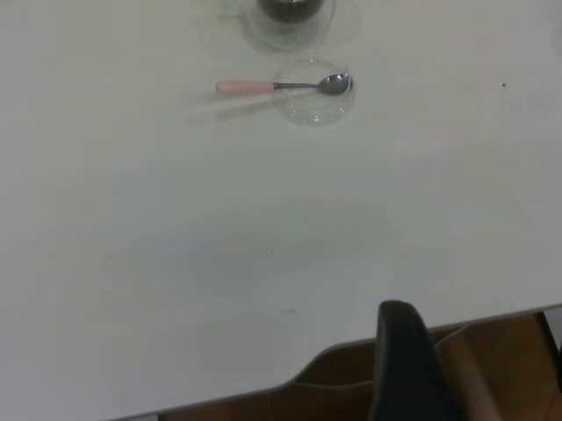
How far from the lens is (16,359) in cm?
45.2

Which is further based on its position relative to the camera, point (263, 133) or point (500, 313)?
point (263, 133)

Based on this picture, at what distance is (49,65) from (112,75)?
0.231ft

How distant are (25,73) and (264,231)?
31.6 cm

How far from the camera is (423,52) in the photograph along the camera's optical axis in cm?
59.6

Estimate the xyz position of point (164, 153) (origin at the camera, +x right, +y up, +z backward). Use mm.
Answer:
(-122, 63, -540)

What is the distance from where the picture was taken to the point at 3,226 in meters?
0.503

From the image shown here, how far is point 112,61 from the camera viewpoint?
588mm

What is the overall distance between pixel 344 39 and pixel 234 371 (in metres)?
0.377

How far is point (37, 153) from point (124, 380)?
0.802 ft

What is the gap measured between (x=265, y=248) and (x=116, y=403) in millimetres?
179

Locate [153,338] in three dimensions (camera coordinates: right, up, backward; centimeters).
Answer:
(-11.4, -10.4, -46.1)

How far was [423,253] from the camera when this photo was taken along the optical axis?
49.5cm

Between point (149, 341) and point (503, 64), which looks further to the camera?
point (503, 64)

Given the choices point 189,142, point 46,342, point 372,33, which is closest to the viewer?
point 46,342

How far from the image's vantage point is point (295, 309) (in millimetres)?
472

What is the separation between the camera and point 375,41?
60.2cm

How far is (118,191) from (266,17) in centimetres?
26.4

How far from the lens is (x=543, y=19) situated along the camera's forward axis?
24.32 inches

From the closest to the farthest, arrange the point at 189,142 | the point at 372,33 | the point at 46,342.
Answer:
the point at 46,342 < the point at 189,142 < the point at 372,33

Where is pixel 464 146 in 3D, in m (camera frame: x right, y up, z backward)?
(0.178, 0.072, -0.545)

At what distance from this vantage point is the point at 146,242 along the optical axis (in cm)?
49.8

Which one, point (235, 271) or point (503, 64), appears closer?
point (235, 271)
